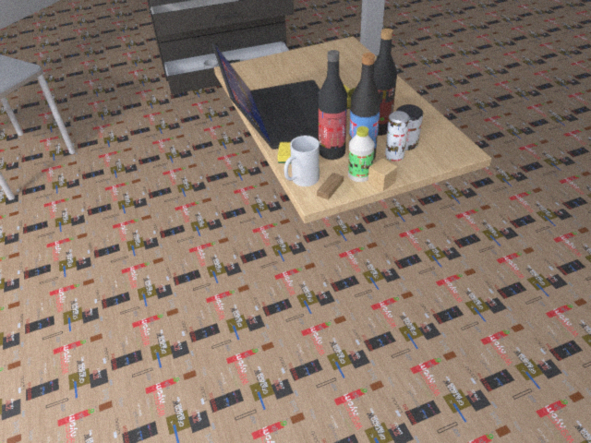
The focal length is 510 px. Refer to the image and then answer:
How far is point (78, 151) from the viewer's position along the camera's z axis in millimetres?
2575

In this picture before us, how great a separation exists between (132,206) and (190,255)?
1.407 ft

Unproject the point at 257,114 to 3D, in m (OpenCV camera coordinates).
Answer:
(-0.115, -0.320, 1.528)

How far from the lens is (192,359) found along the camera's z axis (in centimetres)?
170.3

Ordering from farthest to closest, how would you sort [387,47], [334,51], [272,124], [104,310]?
[104,310] → [272,124] → [387,47] → [334,51]

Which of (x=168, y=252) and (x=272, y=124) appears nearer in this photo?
(x=272, y=124)

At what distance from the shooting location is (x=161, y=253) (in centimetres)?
205.4

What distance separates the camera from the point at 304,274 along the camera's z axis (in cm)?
194.5

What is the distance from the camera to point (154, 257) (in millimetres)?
2041

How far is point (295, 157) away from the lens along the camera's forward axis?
129.6cm

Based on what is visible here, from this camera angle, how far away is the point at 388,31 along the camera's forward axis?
51.95 inches

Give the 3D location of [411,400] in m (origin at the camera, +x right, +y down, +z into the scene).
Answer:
(0.357, 0.551, 1.571)

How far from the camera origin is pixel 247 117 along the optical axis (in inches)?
54.39

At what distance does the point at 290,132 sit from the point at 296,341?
71.0cm

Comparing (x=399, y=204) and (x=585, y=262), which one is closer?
(x=585, y=262)

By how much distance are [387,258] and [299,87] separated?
74.2 cm

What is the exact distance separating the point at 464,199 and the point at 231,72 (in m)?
1.19
